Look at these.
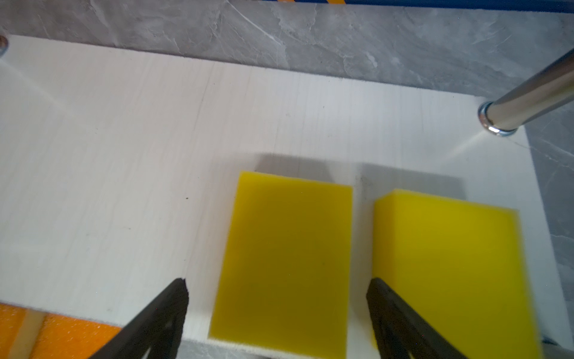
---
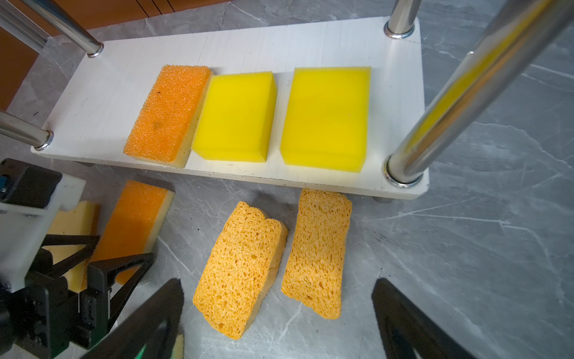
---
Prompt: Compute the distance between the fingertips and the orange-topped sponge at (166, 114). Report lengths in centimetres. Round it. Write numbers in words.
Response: twenty-one centimetres

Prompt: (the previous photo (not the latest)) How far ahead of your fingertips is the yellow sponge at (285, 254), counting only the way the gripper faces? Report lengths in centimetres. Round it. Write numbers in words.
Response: two centimetres

